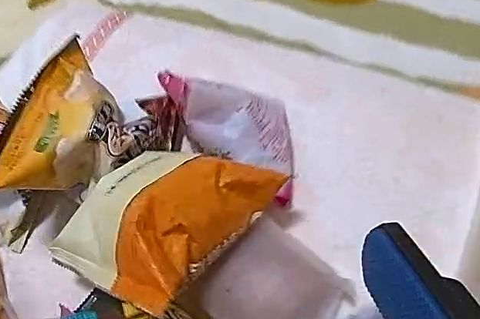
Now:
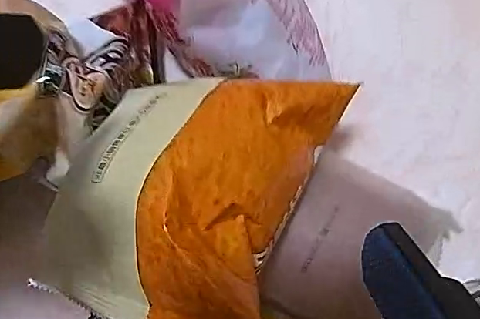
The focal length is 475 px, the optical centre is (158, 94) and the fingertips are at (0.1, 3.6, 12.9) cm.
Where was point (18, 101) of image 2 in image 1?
[74, 140]
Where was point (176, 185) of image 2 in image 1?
[148, 203]
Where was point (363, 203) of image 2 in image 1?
[285, 260]
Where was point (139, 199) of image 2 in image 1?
[126, 208]
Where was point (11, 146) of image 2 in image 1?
[63, 168]
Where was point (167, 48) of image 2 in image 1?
[184, 131]
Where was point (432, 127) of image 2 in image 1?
[363, 222]
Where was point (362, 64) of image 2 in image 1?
[322, 168]
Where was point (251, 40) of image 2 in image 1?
[233, 135]
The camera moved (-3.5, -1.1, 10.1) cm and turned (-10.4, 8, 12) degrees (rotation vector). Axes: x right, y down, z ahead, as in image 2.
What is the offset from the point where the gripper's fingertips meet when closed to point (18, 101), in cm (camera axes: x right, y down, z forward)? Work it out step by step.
Match in image 1: (74, 140)
Lens distortion: too large to triangulate
Estimated depth ≈ 17.7 cm
Right of the camera ≈ -5.4 cm
Down from the camera ≈ 0.3 cm
Offset = (right, down, depth) - fingertips = (-5.4, 0.3, 17.7) - (0.1, 3.6, 12.9) = (-5.5, -3.3, 4.8) cm
Between the fingers? no
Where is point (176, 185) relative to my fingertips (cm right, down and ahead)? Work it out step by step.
Match in image 1: (148, 203)
Lens distortion: small
Without the rotation = (148, 203) rotated by (10.4, -8, -12) degrees = (96, 123)
Parallax in x = 96 - 176 = -80 px
Pixels from centre = 96 - 158 = -62 px
Depth = (focal length × move right - pixels from centre × move ahead) / parallax = (475 × (-3.5) - (-62) × 10.1) / (-80) = (-1662.5 - (-626.2)) / (-80) = -1036.3 / (-80) = 13.0 cm
Right of the camera = (x - centre x) × depth / focal length = (176 - 158) × 13.0 / 475 = 0.5 cm
Down from the camera = (y - centre y) × depth / focal length = (185 - 94) × 13.0 / 475 = 2.5 cm
Offset = (right, down, depth) - fingertips = (0.5, 2.5, 13.0) - (0.1, 3.6, 12.9) = (0.4, -1.1, 0.1) cm
Between the fingers? maybe
